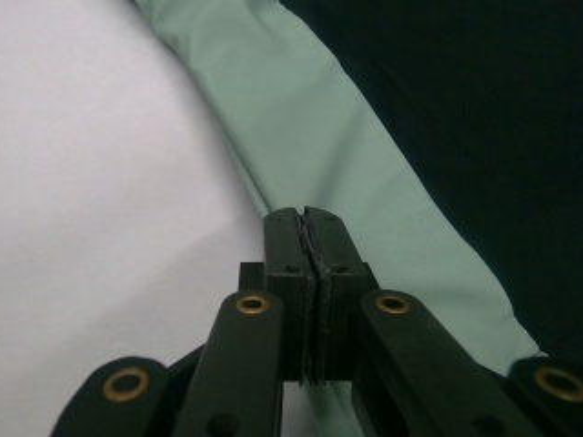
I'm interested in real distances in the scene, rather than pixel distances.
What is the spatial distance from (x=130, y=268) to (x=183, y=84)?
8.5 cm

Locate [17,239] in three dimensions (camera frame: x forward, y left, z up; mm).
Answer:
(124, 91, -7)

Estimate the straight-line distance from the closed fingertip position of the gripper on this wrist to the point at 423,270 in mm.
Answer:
40

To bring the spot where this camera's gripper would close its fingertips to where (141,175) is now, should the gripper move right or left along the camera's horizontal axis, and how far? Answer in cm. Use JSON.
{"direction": "left", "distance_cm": 5.5}

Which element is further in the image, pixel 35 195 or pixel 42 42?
pixel 42 42

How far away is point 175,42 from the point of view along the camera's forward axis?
171 mm

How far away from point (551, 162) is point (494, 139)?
22mm

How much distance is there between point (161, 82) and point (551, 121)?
168 millimetres

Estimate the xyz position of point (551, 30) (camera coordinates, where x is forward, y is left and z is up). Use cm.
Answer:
(20.5, -12.7, 9.3)

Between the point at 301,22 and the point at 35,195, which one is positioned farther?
the point at 301,22

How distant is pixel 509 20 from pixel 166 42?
0.554 feet

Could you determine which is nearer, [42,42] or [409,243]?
[409,243]

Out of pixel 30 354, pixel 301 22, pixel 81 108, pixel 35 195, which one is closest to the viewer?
pixel 30 354

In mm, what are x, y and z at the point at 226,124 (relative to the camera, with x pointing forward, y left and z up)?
(147, 24, 35)

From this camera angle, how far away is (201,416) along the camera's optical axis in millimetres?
48

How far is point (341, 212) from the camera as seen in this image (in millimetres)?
133

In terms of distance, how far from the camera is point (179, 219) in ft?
0.435

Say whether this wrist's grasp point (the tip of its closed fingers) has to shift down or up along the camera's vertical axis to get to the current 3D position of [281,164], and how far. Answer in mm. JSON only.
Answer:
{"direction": "up", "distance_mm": 26}

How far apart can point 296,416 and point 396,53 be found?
164 millimetres

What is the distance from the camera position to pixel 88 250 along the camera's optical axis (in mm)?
124

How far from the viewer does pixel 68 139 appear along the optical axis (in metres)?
0.146

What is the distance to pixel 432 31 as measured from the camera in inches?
7.80

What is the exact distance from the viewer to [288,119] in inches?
6.22

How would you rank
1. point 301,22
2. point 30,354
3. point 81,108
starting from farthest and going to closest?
point 301,22, point 81,108, point 30,354

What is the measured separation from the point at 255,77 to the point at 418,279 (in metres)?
0.106

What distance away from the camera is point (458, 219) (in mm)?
140

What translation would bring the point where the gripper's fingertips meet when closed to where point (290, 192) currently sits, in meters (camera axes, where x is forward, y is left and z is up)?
(0.018, 0.001, 0.016)
